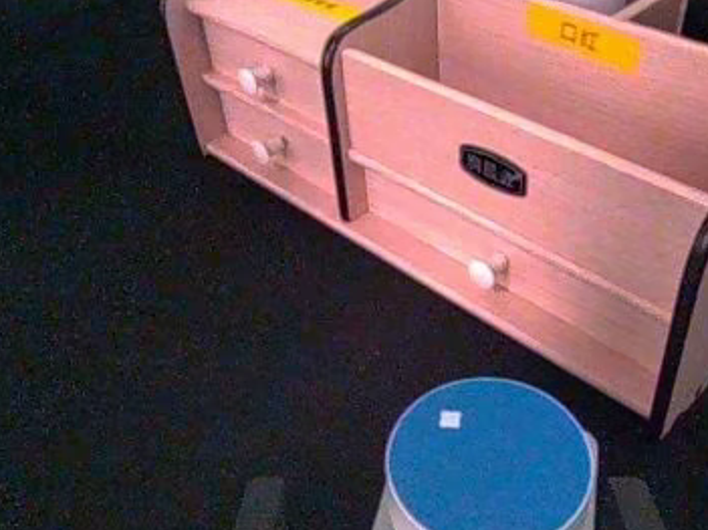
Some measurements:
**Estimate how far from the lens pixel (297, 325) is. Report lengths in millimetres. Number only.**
326

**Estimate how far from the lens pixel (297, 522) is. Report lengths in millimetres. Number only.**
258

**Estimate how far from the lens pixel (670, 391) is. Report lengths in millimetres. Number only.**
248

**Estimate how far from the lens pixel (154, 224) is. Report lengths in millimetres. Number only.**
387

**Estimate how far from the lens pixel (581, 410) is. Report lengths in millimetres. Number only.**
280

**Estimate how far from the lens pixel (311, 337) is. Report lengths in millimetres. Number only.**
320

